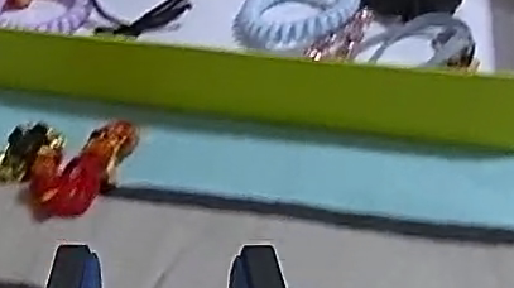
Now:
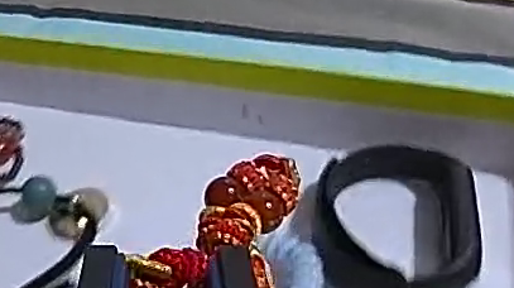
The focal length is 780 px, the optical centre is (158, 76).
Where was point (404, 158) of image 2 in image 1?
out of view
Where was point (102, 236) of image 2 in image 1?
out of view
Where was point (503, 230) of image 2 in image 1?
out of view
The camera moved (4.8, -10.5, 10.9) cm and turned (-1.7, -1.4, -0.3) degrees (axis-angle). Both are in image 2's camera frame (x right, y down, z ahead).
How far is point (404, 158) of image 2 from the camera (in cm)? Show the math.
In image 1: out of view, so can't triangulate
Estimated depth ≈ 25.7 cm
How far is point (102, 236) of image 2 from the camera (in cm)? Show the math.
In image 1: out of view, so can't triangulate
Estimated depth ≈ 26.2 cm
